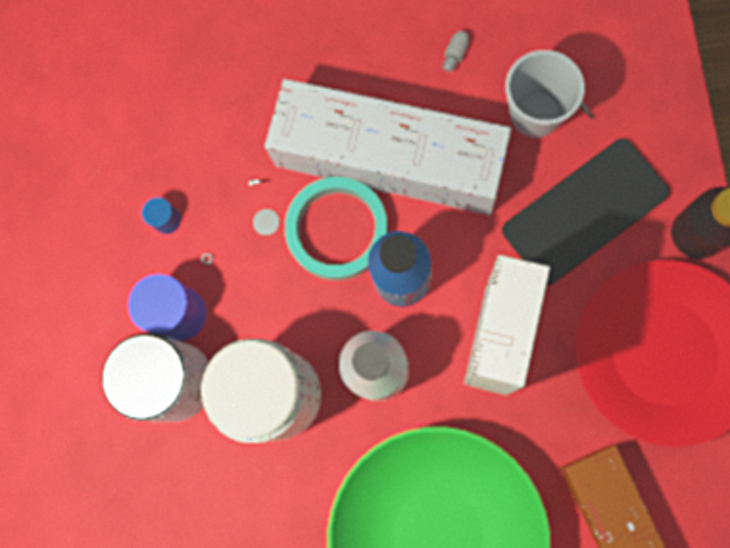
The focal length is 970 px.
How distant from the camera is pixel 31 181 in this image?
3.194ft

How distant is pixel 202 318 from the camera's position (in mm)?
927

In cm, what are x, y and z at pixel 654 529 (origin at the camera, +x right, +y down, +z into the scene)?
(24.6, 21.7, 84.7)

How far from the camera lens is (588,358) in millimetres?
895

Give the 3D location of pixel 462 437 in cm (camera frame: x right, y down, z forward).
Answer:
(8.4, 14.2, 85.9)

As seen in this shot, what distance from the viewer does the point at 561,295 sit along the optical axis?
92.0 centimetres

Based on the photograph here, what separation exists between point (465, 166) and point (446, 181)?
0.073 ft

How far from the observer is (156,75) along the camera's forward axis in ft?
3.223

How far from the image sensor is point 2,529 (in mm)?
921

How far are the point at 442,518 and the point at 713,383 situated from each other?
274mm

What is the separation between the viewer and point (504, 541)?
2.883 ft

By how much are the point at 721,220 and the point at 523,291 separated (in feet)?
0.649

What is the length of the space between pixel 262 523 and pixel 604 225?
421mm

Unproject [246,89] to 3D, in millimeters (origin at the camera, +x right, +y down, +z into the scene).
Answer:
(-120, -187, 973)

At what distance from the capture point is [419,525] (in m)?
0.892

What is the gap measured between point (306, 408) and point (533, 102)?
1.222 ft

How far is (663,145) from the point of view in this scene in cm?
93.6
